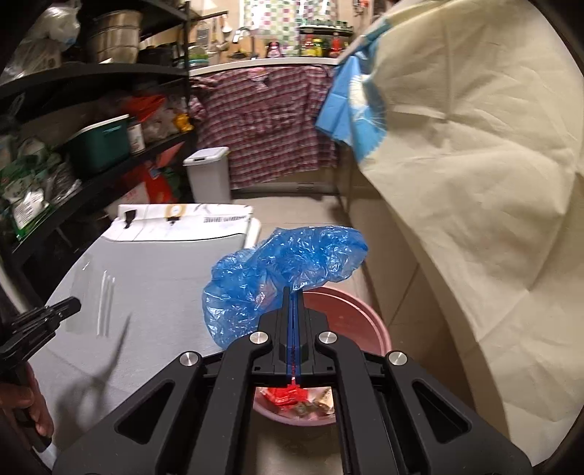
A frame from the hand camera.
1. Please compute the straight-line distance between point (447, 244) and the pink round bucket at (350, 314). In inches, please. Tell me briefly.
A string stretched from point (447, 244) to the pink round bucket at (350, 314) would measure 9.2 inches.
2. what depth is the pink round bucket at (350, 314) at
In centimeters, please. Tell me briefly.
The z-distance from the camera to the pink round bucket at (350, 314) is 37.9 centimeters.
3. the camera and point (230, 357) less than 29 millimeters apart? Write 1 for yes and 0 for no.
0
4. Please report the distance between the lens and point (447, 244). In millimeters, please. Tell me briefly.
The camera sees point (447, 244) at a depth of 194 millimeters.
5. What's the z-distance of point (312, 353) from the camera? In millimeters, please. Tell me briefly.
From the lens, point (312, 353) is about 75 millimeters away.
